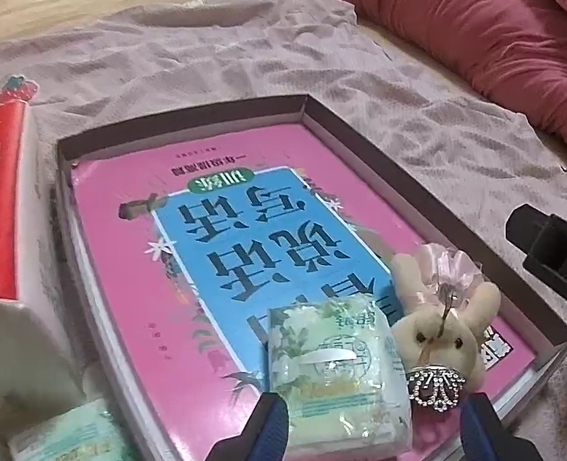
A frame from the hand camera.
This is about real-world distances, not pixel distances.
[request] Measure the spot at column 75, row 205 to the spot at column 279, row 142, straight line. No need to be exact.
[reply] about 17 cm
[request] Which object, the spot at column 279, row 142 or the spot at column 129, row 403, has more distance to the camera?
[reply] the spot at column 279, row 142
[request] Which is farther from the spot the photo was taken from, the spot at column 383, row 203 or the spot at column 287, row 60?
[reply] the spot at column 287, row 60
